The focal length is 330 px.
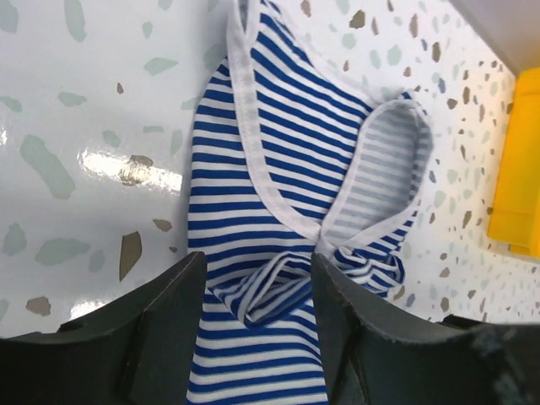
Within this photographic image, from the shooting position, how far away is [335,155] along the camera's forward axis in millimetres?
252

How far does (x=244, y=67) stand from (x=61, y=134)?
100 mm

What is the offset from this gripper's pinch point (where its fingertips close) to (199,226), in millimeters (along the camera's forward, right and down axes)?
(38, -35, -12)

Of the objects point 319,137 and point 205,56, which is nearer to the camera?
point 205,56

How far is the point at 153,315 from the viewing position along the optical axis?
0.080 metres

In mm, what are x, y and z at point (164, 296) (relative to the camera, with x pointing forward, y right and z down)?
(92, -31, 26)

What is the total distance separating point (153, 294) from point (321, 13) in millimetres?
226

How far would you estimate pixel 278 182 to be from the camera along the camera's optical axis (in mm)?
221

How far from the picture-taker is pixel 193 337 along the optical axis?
0.115 metres

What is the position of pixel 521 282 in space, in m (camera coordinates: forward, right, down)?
(0.494, 0.373, 0.117)

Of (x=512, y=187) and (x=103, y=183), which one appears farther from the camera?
(x=512, y=187)

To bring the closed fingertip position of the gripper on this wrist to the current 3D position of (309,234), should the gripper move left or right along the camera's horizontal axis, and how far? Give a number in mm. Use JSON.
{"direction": "right", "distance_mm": 32}

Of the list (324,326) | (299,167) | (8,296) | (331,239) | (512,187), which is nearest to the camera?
(324,326)

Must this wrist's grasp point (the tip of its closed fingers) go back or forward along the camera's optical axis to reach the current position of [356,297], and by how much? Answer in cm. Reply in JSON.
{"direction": "back", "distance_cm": 5.5}

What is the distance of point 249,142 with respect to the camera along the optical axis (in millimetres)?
197

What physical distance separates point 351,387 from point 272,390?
0.533 feet

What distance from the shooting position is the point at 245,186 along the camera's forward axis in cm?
20.3

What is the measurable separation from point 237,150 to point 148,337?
14.0 centimetres

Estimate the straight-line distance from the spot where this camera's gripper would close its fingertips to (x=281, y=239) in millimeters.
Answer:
70

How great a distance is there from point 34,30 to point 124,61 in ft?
0.122

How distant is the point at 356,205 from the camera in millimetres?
272

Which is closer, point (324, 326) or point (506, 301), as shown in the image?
point (324, 326)

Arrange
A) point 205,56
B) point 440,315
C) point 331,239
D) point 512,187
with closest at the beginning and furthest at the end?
point 205,56
point 331,239
point 440,315
point 512,187

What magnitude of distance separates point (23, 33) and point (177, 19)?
2.85 inches

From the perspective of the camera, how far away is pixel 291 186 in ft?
0.748

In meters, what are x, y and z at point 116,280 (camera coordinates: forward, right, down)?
(0.174, -0.084, 0.040)

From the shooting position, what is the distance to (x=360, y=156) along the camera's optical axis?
26.7cm
